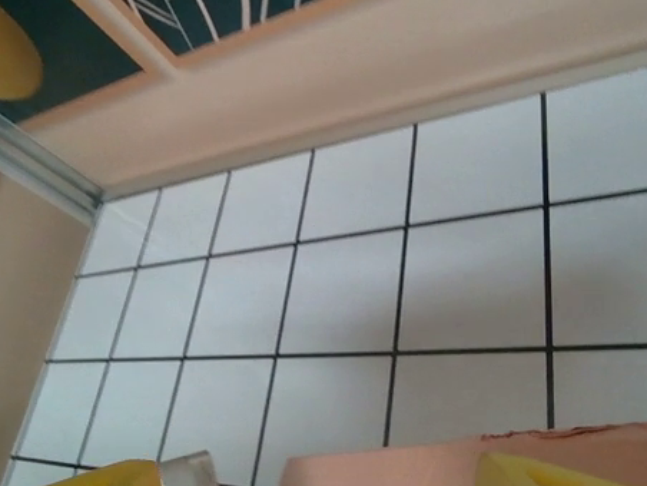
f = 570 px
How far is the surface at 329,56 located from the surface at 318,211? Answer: 12.8 centimeters
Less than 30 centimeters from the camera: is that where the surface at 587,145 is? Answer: No
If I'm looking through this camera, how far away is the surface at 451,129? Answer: 45.6 centimeters
